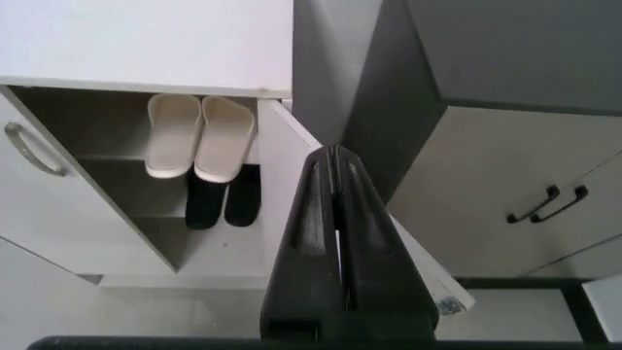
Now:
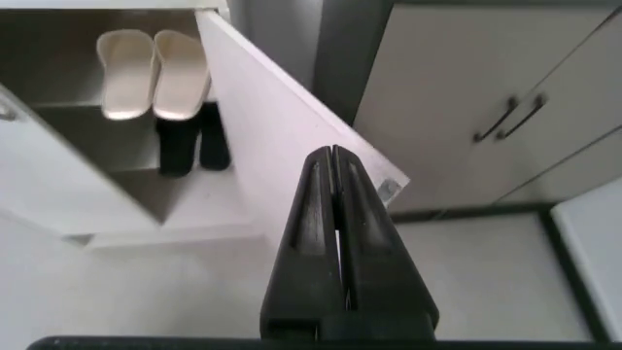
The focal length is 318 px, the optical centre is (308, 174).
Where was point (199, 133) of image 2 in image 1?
[227, 188]
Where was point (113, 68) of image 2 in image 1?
[159, 126]
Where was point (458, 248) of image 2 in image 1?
[478, 320]
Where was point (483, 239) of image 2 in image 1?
[505, 312]
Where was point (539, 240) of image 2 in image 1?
[566, 319]
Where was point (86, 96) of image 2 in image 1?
[131, 151]
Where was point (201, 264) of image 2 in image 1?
[211, 314]
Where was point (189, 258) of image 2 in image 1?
[199, 306]
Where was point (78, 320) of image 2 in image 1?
out of view
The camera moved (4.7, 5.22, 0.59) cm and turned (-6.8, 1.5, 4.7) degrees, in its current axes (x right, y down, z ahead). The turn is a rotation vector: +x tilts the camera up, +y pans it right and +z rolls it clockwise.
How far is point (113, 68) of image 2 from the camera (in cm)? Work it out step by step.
Match in image 1: (159, 126)
Lens distortion: small
Without the rotation = (159, 126) rotated by (6.8, -1.5, -4.7) degrees = (140, 99)
Shift in y = 99 - 68 = 31 px
Pixels from centre = 99 - 174 = -75 px
Depth = (focal length · move down - pixels from centre · move ahead) / shift = (318 · 5.22 - (-75) · 0.59) / 31 = (1659.96 - (-44.25)) / 31 = 1704.21 / 31 = 55.0 cm
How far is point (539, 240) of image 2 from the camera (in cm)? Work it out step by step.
Match in image 1: (566, 319)
Lens distortion: small
Without the rotation = (566, 319) rotated by (6.8, -1.5, -4.7) degrees = (551, 254)
Shift in y = 254 - 240 = 14 px
Pixels from centre = 254 - 174 = 80 px
Depth = (focal length · move down - pixels from centre · move ahead) / shift = (318 · 5.22 - 80 · 0.59) / 14 = (1659.96 - 47.2) / 14 = 1612.76 / 14 = 115.2 cm
